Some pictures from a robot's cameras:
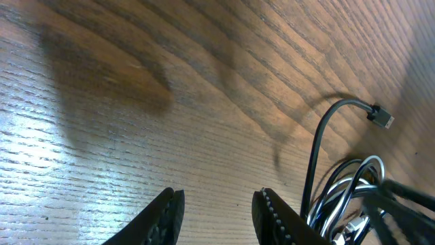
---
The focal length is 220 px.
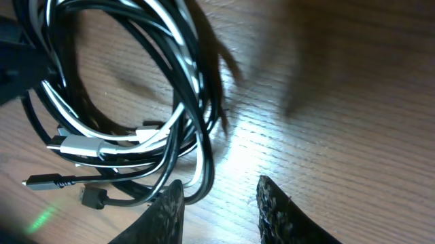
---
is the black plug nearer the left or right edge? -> Left
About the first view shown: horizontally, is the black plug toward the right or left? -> Right
